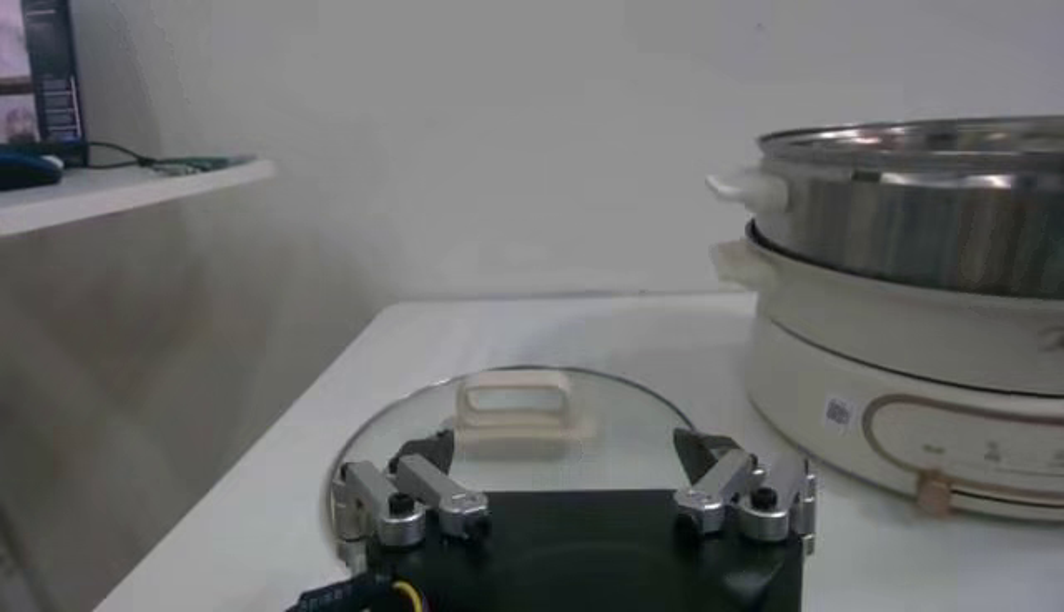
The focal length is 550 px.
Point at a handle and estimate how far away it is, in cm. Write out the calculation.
Location: (752, 188)
Opposite edges: (712, 191), (787, 191)
Size in the image = 787 - 712 = 75 px
Physical size ≈ 5.0 cm
Depth = focal length * physical size / size in the image = 550 * 5.0 / 75 = 36.7 cm
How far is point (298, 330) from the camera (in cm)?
82.7
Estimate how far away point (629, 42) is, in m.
0.649
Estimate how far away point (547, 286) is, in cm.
77.1
